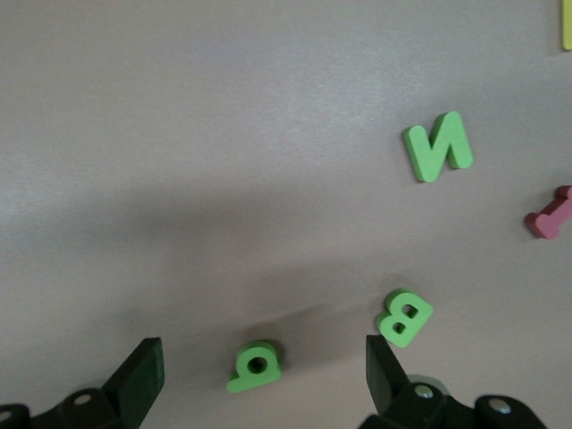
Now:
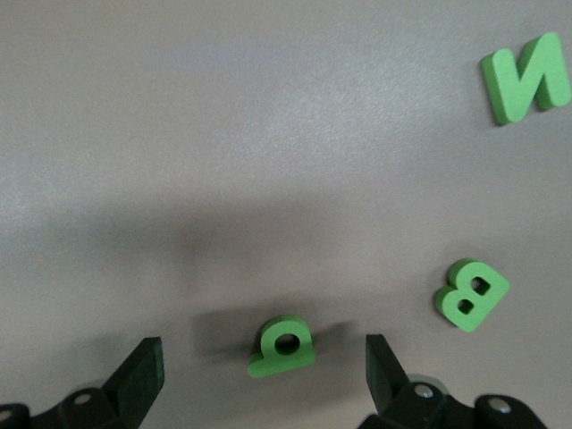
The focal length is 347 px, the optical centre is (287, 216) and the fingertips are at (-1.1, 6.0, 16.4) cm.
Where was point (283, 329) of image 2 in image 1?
[255, 353]
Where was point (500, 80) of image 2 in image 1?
[416, 150]
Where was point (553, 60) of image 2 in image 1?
[457, 132]
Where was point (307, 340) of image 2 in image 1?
[274, 362]
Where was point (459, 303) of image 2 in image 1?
[394, 325]
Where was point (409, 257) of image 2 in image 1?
[355, 288]
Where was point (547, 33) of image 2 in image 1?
[451, 111]
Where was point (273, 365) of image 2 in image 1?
[247, 382]
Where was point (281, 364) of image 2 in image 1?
[253, 380]
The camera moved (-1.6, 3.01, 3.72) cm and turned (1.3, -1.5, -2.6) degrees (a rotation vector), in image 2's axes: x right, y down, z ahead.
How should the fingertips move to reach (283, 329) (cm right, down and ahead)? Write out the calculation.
Match in image 1: (255, 353)
Lens distortion: small
Corrected for the turn = (255, 353) rotated by (-1.3, 1.5, 2.6) degrees = (257, 360)
Disparity in y = 360 − 329 = 31 px
Pixels from centre = 360 − 216 = 144 px
Depth = (focal length × move down − pixels from centre × move ahead) / disparity = (347 × 3.01 − 144 × 3.72) / 31 = (1044.47 − 535.68) / 31 = 508.79 / 31 = 16.4 cm
Right of the camera = (x − centre x) × depth / focal length = (283 − 287) × 16.4 / 347 = -0.2 cm
Down from the camera = (y − centre y) × depth / focal length = (329 − 216) × 16.4 / 347 = 5.3 cm
From the fingertips = (right, down, depth) − fingertips = (-0.2, 5.3, 16.4) − (-1.1, 6.0, 16.4) = (0.9, -0.7, 0.0) cm
Between the fingers? yes
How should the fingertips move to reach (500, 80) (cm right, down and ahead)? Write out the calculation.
Match in image 1: (416, 150)
Lens distortion: small
Corrected for the turn = (416, 150) rotated by (-1.3, 1.5, 2.6) degrees = (429, 164)
Disparity in y = 164 − 80 = 84 px
Pixels from centre = 164 − 216 = -52 px
Depth = (focal length × move down − pixels from centre × move ahead) / disparity = (347 × 3.01 − (-52) × 3.72) / 84 = (1044.47 − (-193.44)) / 84 = 1237.91 / 84 = 14.7 cm
Right of the camera ≈ 9.2 cm
Down from the camera ≈ -5.8 cm
From the fingertips = (right, down, depth) − fingertips = (9.2, -5.8, 14.7) − (-1.1, 6.0, 16.4) = (10.3, -11.8, -1.7) cm
Between the fingers? no
